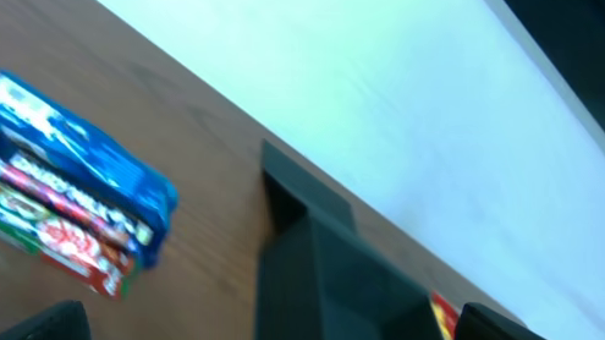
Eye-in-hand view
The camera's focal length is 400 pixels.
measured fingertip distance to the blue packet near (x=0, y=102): 272 mm
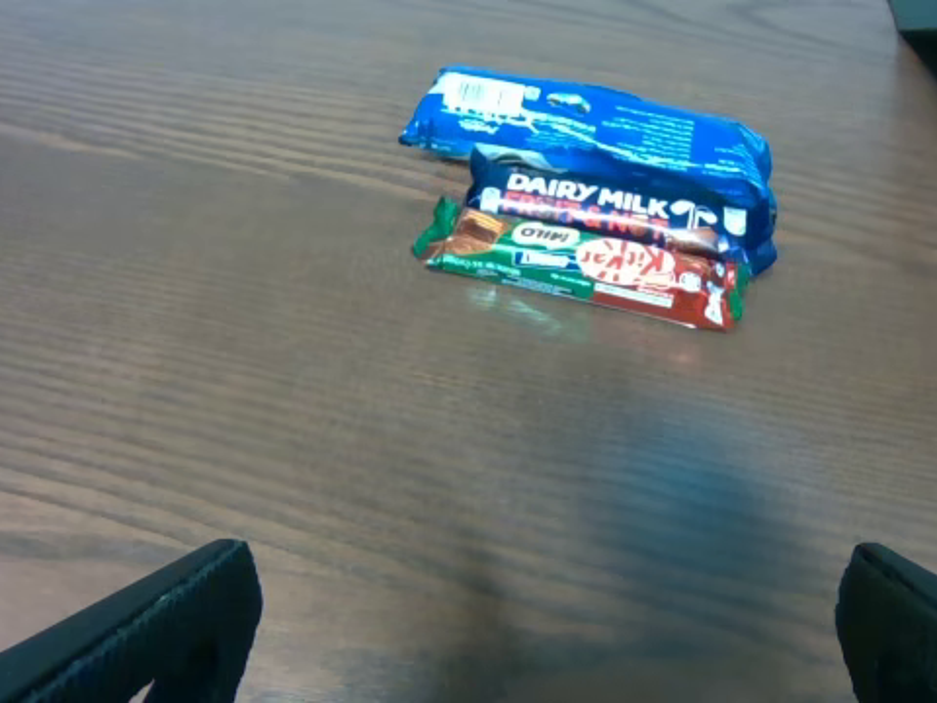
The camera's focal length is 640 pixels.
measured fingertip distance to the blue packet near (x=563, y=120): 239 mm
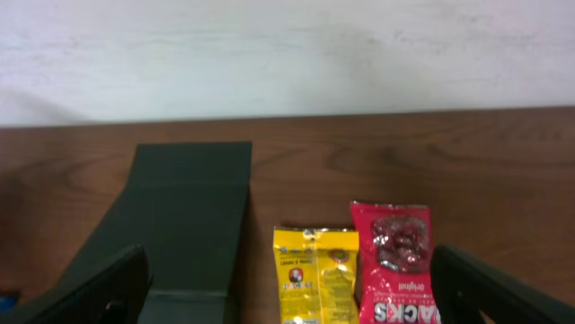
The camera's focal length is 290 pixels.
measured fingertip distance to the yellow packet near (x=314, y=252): 299 mm
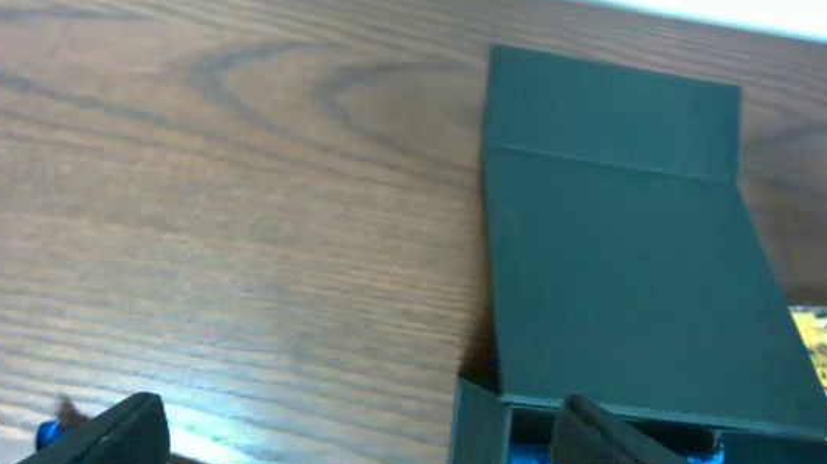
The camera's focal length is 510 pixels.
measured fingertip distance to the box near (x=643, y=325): 266 mm
